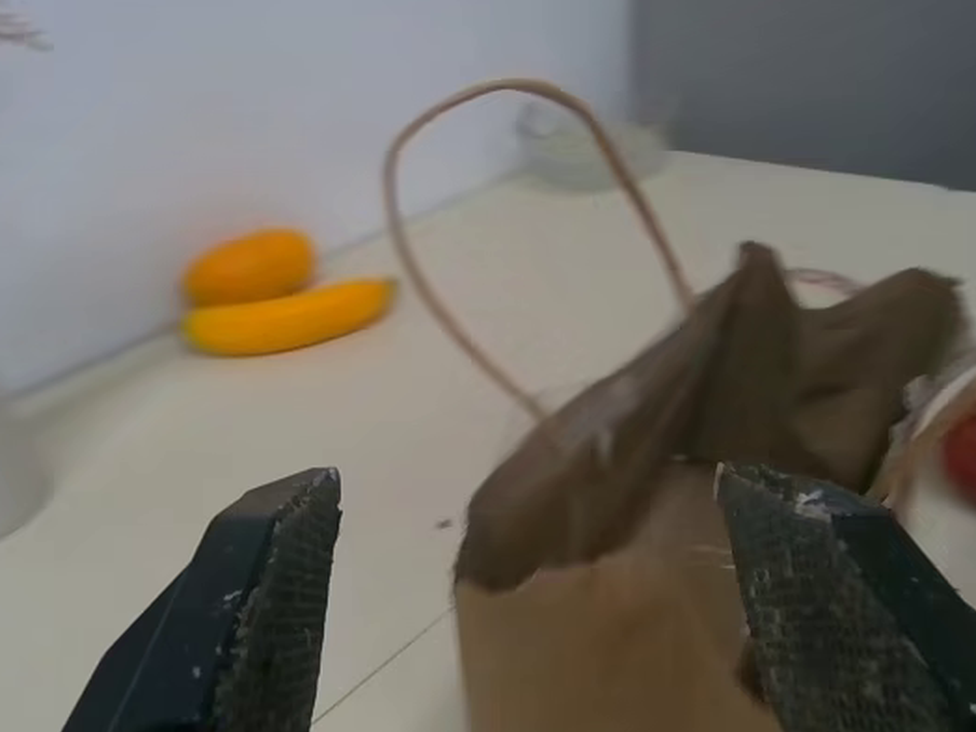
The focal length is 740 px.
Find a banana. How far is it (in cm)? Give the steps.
Pixel: (319, 315)
Opposite edges: (186, 339), (390, 302)
Apparent size = √((390 − 186)² + (339 − 302)²) = 207 px
Actual size ≈ 16.6 cm
Distance = focal length × actual size / apparent size = 740 × 16.6 / 207 = 59.3 cm
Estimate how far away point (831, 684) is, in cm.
7.5
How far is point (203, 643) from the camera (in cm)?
6.3
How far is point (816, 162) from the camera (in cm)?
83.0
